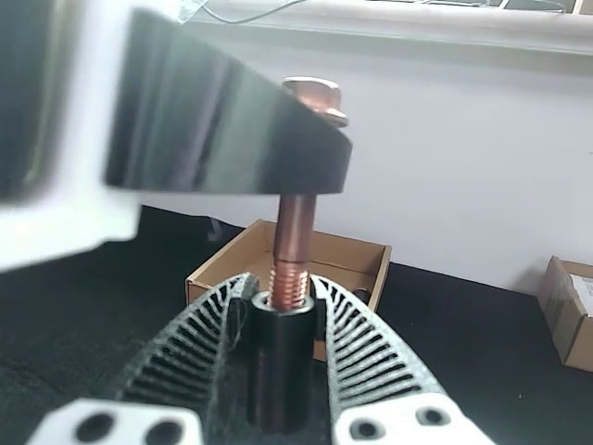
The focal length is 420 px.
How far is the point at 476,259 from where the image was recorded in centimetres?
46.0

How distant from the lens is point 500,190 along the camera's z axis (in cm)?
42.7

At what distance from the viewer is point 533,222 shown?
1.390 ft

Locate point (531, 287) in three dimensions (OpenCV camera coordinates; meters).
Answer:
(0.253, 0.075, 0.450)

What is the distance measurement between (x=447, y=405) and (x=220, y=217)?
1.751 feet

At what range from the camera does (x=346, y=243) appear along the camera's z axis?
18.97 inches

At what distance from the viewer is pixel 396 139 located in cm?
45.5

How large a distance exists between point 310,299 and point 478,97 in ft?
1.186

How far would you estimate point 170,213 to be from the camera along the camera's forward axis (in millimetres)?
654

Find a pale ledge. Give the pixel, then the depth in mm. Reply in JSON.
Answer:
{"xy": [417, 22], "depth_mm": 391}

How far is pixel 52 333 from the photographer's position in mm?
370

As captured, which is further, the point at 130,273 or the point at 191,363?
the point at 130,273

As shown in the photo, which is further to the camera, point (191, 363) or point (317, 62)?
point (317, 62)

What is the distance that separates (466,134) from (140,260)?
39.1 centimetres

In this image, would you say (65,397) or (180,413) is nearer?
(180,413)

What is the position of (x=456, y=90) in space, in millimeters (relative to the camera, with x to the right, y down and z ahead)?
(160, -125, 416)

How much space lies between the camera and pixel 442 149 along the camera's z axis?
1.438 feet

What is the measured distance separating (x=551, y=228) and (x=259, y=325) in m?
0.404
